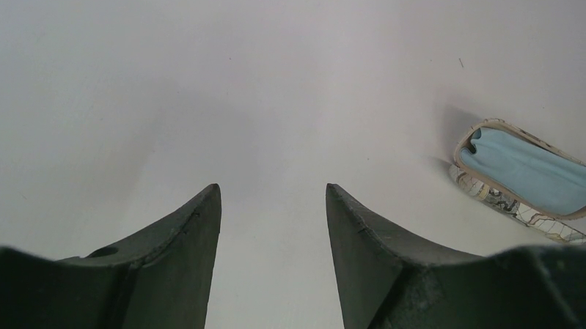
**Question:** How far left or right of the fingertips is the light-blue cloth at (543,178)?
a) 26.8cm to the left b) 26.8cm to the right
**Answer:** b) 26.8cm to the right

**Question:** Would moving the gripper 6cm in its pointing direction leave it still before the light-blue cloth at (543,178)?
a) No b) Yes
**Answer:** b) Yes

